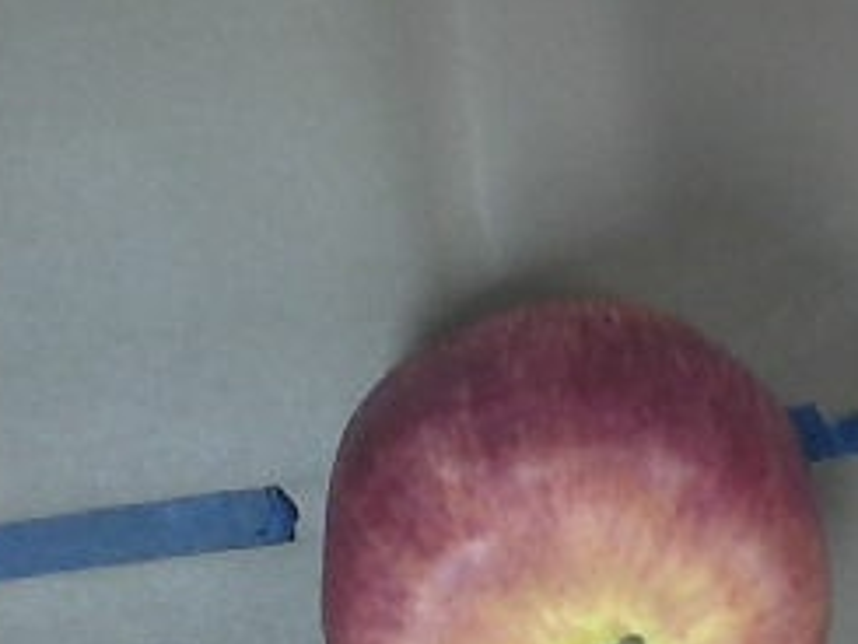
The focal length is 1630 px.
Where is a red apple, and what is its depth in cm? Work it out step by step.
Pixel: (576, 554)
Edge pixels: (323, 586), (828, 586)
Apparent size = 828 − 323 = 505 px
Physical size ≈ 6.9 cm
Depth = focal length × physical size ÷ apparent size = 1630 × 6.9 ÷ 505 = 22.3 cm
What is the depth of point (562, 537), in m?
0.211
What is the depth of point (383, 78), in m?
0.270
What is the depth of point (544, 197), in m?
0.272
